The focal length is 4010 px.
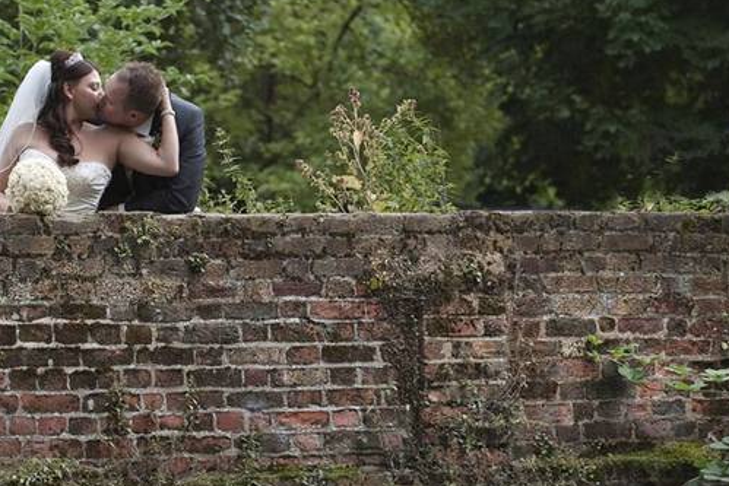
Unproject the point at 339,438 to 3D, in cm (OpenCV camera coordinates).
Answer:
(-10, 79, 1624)

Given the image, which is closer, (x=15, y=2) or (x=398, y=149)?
(x=398, y=149)

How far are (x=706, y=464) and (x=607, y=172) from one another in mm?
25111

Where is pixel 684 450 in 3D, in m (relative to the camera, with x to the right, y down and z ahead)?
(1.35, 0.88, 17.03)

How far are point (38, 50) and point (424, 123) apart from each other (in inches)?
372

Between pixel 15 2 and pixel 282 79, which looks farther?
pixel 282 79

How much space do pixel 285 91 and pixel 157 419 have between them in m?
41.1

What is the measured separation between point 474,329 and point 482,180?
103 ft

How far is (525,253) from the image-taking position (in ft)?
55.1

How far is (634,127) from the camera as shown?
3871 cm

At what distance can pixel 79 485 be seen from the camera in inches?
613

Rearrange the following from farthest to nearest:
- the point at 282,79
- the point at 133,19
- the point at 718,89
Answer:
1. the point at 282,79
2. the point at 718,89
3. the point at 133,19

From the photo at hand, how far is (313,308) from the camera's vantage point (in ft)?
53.2

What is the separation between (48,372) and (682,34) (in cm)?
2254

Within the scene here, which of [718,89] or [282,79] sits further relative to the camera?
[282,79]

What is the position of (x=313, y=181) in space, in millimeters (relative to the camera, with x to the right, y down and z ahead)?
(-221, -265, 17342)

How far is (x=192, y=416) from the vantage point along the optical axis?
52.2ft

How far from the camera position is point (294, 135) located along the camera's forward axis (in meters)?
54.8

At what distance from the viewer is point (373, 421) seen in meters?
16.3

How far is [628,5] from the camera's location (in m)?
37.5

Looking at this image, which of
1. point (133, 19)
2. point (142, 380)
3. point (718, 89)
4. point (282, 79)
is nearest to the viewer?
point (142, 380)

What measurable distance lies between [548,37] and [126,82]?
24.3m

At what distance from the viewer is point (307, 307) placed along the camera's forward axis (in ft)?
53.2
